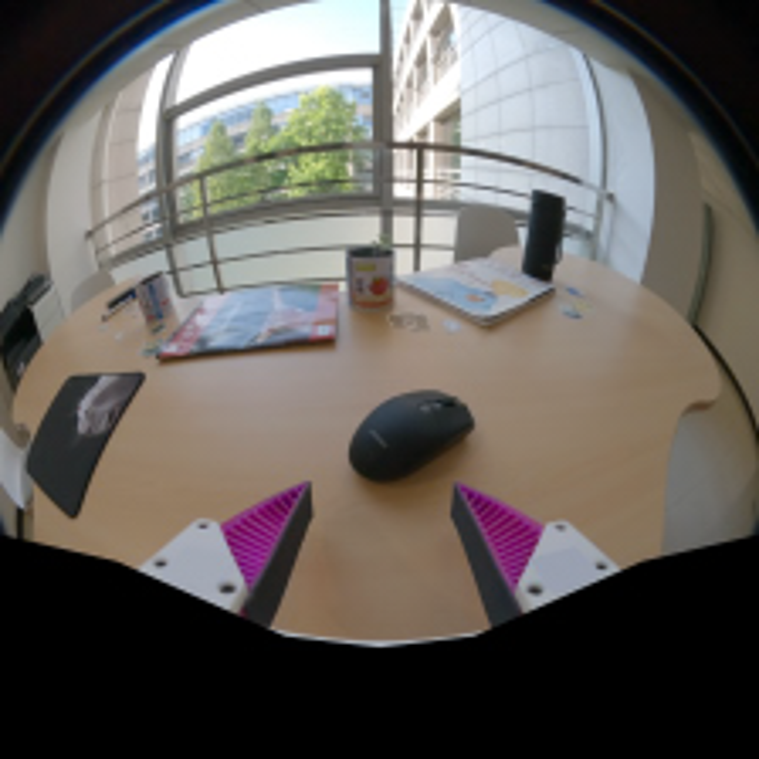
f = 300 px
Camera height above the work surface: 20.2 centimeters
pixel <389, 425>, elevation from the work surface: 3.6 centimeters
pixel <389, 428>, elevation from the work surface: 3.5 centimeters
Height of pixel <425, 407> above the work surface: 3.7 centimeters
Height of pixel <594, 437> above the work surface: 0.0 centimeters
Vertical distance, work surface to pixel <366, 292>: 3.2 centimeters
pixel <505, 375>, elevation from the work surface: 0.0 centimeters
